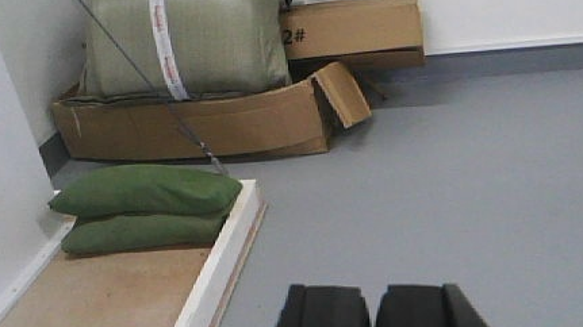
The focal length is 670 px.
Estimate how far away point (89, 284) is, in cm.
164.3
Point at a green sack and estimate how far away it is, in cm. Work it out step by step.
Position in the image: (125, 188)
Edge pixels: (58, 193), (240, 187)
Span in the image = sqrt((240 - 58)^2 + (193 - 187)^2) = 182 px
True span: about 46.3 cm
Depth = focal length * true span / span in the image = 670 * 46.3 / 182 = 170.4 cm
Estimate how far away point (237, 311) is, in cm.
151.4
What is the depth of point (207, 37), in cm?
197.3
